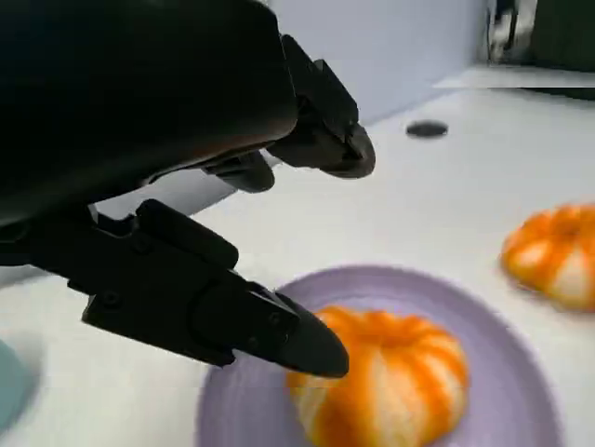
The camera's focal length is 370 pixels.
Q1. Need depth of point (x=172, y=426) from the camera. Answer in m. Round it.
A1. 0.23 m.

Q2. In this image, which is closer: point (x=262, y=228) or point (x=561, y=115)?
A2. Point (x=262, y=228).

Q3. For this image, determine the depth of point (x=186, y=192). Answer in m. Round it.
A3. 0.43 m.

Q4. Compute the depth of point (x=435, y=155) in camera coordinates. Answer in m. Round it.
A4. 0.42 m.

Q5. Looking at this photo, what's the depth of point (x=390, y=24)? Answer in m. Round it.
A5. 0.48 m.

Q6. What's the distance from my viewpoint to point (x=321, y=24)? Answer in m. Round it.
A6. 0.43 m.

Q7. Based on this photo, what's the distance between point (x=435, y=155) and point (x=561, y=115)? Answer in m. Round it.
A7. 0.17 m.

